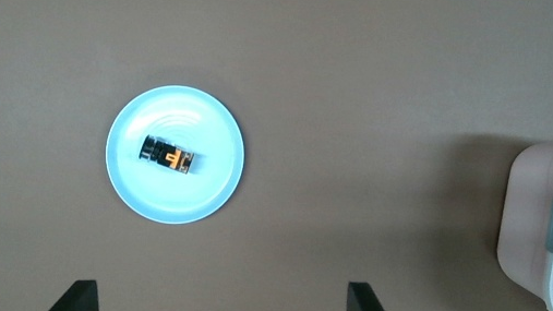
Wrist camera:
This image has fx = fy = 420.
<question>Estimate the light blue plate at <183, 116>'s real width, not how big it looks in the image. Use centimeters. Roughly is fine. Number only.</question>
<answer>19</answer>
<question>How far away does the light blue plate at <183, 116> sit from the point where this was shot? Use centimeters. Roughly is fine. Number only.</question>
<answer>58</answer>
